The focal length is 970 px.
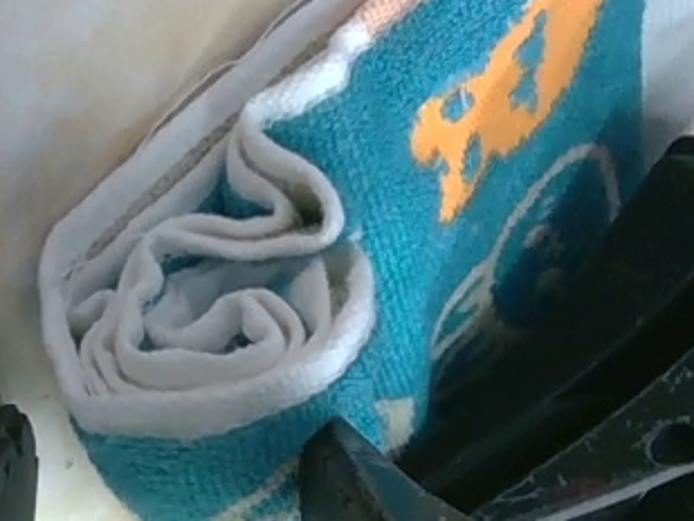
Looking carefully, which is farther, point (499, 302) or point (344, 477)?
point (499, 302)

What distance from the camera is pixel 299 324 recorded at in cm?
13.5

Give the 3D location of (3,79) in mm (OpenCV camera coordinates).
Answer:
(-42, -22, 113)

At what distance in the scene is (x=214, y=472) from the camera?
137 millimetres

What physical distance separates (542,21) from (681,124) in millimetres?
85

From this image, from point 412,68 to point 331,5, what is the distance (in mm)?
17

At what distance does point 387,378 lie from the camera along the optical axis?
17.1 cm

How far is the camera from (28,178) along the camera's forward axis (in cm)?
12.4

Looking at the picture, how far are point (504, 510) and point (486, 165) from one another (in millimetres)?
66

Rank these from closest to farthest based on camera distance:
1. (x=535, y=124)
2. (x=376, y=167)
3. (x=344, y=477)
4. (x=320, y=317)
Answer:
(x=344, y=477) → (x=320, y=317) → (x=376, y=167) → (x=535, y=124)

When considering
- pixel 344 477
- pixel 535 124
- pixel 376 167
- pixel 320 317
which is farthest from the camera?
pixel 535 124

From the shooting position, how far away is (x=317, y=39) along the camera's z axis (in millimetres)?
147

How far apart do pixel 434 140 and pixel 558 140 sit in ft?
0.150

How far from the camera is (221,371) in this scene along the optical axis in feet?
0.421

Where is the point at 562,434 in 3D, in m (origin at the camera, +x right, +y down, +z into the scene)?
(0.042, 0.035, 0.202)

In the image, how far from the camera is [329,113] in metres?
0.147

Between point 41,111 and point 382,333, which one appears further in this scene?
point 382,333

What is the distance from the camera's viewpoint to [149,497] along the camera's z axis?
0.453ft

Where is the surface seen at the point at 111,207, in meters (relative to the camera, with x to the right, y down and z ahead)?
(-0.033, -0.008, 0.134)

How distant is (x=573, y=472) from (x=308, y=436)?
7.3 centimetres

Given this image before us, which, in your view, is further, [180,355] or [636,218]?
[636,218]

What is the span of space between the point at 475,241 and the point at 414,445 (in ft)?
0.139

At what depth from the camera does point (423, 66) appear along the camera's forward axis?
0.525ft
